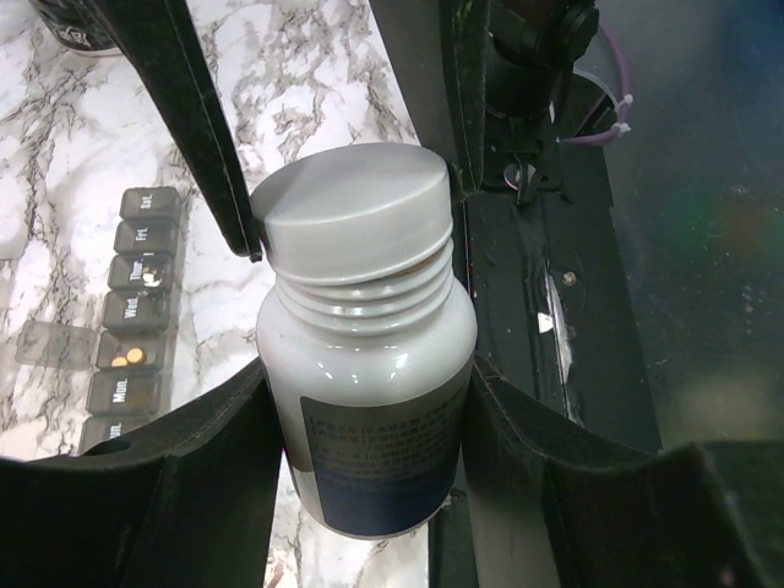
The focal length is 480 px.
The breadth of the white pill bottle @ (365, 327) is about 46 mm.
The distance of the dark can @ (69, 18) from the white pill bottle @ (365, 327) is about 488 mm.
